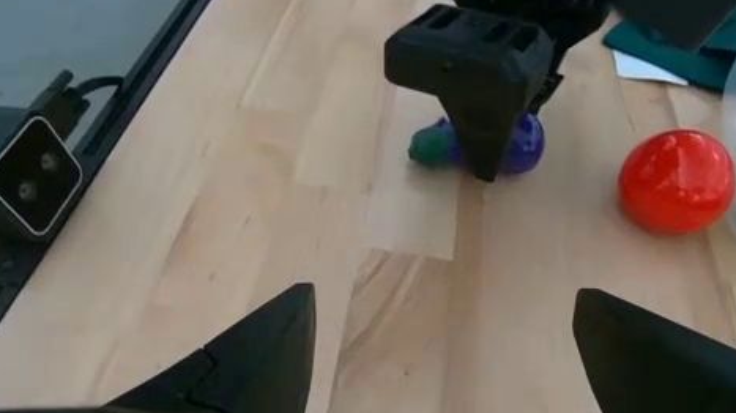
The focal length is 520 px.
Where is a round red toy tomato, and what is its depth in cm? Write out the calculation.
Pixel: (675, 178)
Endpoints: (671, 131), (681, 231)
Span in the image = √((681 - 671)² + (231 - 131)²) = 100 px
Real span ≈ 5.1 cm
Distance from the camera = focal length × real span / span in the image = 520 × 5.1 / 100 = 26.5 cm
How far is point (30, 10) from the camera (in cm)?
162.9
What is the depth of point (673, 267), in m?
0.266
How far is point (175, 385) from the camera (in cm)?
6.5
